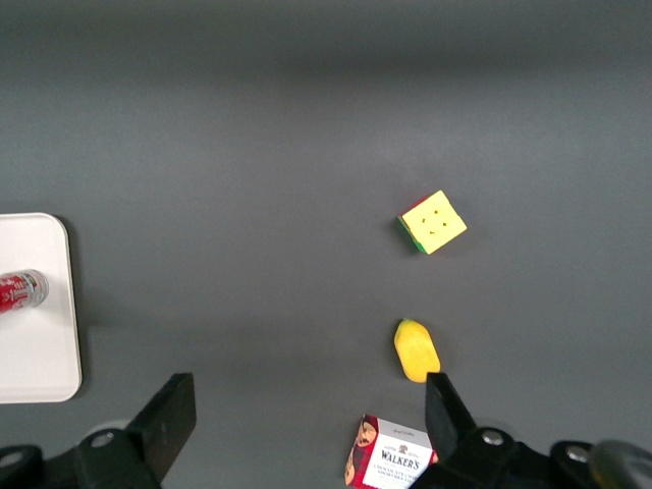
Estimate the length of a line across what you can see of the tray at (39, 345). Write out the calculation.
Actual size ~ 26.9 cm
Edge pixels: (40, 213), (40, 401)
Size in the image = 401 - 213 = 188 px
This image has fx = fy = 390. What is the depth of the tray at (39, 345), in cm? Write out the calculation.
Distance from the camera = focal length * actual size / size in the image = 390 * 26.9 / 188 = 55.8 cm
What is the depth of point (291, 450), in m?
0.550
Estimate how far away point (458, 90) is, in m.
0.507
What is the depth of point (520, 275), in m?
0.521
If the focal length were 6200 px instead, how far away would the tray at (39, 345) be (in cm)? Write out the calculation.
Distance from the camera = focal length * actual size / size in the image = 6200 * 26.9 / 188 = 887.1 cm
